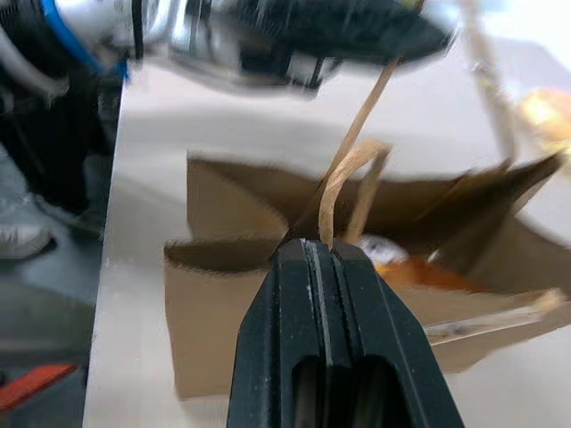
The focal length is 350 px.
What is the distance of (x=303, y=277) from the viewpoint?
0.071 metres

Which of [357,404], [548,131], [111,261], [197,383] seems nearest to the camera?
[357,404]

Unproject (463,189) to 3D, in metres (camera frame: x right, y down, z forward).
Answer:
(0.114, -0.016, 0.218)

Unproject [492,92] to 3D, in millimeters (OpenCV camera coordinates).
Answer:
(327, -189, 538)

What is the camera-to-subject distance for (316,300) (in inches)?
2.63

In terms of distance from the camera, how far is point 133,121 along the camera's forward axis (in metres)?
0.371

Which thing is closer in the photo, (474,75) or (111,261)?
(111,261)

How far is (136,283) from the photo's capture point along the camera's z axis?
257 millimetres

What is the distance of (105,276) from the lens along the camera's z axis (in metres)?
0.257

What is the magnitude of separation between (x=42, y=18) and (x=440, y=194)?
27.0 cm

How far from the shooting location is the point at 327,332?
0.061m

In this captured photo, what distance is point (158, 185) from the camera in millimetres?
319

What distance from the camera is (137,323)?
0.239 m

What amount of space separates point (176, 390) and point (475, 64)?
665 mm

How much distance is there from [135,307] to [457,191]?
228 millimetres

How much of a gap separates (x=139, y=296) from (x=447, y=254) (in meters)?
0.225

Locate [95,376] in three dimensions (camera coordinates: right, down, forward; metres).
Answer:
(-0.115, 0.100, 0.215)

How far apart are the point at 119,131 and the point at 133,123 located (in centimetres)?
1.8

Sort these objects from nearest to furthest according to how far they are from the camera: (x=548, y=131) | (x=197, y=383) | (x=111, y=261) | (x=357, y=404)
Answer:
(x=357, y=404)
(x=197, y=383)
(x=111, y=261)
(x=548, y=131)

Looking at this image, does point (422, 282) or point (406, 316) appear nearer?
point (406, 316)

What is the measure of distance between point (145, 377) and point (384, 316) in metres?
0.204

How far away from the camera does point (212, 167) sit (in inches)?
6.49
